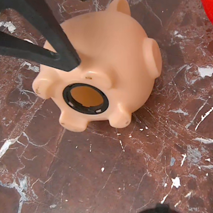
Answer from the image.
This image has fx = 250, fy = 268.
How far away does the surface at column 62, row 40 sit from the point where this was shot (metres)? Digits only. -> 0.180
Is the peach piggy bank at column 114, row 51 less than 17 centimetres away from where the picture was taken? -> no
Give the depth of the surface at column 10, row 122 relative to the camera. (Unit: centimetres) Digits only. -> 36.5
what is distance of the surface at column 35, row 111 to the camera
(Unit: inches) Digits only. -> 14.0
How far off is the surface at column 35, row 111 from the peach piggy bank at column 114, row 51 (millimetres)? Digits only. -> 171
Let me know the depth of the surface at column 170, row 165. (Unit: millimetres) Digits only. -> 252
